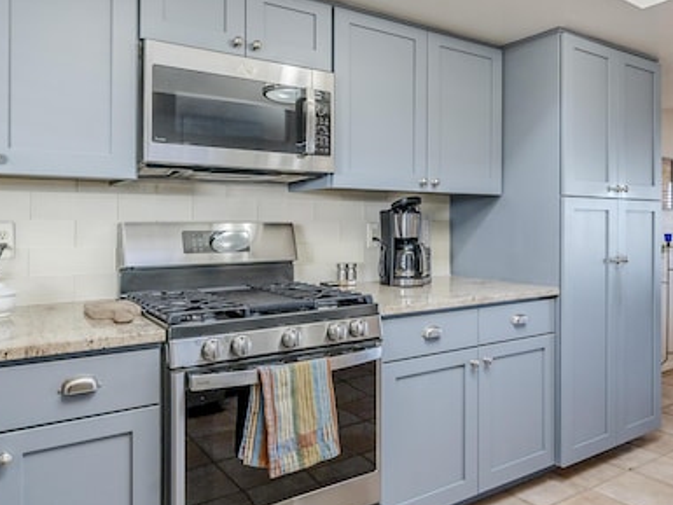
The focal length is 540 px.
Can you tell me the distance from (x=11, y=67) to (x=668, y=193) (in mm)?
4815

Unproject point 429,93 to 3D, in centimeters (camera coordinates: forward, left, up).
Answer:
(254, -42, 74)

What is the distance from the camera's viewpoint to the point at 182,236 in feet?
6.91

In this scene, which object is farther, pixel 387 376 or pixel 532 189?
pixel 532 189

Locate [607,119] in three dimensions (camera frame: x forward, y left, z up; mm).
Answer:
(2841, -1335, 667)

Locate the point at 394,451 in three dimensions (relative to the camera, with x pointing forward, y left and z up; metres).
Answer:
(2.09, -0.20, -0.74)

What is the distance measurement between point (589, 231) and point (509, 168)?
48cm

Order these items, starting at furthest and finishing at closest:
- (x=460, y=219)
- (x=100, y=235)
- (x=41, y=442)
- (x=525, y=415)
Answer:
(x=460, y=219) > (x=525, y=415) > (x=100, y=235) > (x=41, y=442)

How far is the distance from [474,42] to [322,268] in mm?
1347

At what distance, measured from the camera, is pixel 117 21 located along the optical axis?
1687 mm

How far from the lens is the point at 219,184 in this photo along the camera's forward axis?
226 cm

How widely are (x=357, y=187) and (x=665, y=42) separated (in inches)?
72.2

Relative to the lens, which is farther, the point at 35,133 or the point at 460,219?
the point at 460,219

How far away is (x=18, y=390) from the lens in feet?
4.22

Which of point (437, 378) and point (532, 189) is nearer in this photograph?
point (437, 378)

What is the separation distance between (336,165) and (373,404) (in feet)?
3.09

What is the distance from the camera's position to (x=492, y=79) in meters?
2.82

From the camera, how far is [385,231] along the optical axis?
266 centimetres

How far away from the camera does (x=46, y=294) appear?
1.87 meters

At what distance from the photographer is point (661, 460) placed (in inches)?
118

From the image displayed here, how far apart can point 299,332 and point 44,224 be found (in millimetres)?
1004

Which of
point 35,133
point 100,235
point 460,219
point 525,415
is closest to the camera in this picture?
point 35,133

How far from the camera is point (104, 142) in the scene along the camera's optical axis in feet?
5.56
